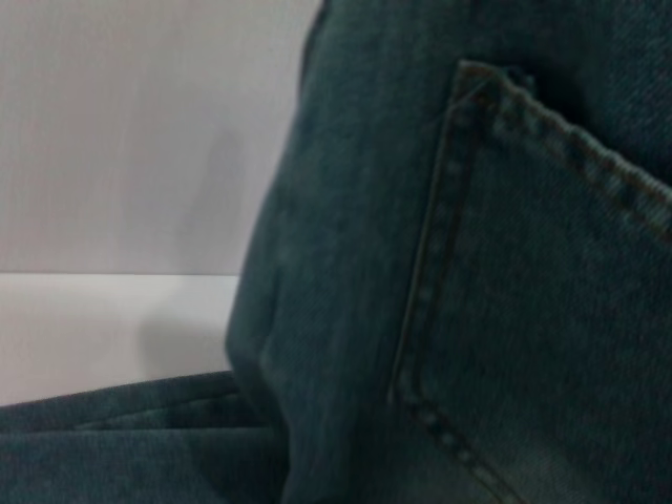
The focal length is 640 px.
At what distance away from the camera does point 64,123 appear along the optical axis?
0.974ft

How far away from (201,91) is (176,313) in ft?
0.390

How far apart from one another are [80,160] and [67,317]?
7.9 centimetres

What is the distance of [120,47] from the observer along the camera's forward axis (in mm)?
284

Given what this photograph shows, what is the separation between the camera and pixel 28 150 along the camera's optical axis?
299 millimetres

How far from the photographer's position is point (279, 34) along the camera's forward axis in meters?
0.304

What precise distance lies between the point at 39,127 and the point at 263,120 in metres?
0.105

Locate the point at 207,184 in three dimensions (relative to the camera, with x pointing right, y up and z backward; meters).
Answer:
(-0.065, 0.038, -0.343)

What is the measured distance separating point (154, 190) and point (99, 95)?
2.32 inches

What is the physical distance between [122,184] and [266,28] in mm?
106

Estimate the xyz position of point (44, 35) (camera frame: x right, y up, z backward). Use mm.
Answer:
(-119, 92, -270)

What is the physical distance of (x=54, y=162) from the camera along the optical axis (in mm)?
307

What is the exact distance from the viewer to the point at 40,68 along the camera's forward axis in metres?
0.278

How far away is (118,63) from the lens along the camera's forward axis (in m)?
0.288

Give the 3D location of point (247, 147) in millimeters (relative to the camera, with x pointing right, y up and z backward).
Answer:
(-43, 57, -337)

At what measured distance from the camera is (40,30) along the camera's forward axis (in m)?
0.268

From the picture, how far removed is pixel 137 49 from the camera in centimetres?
28.6
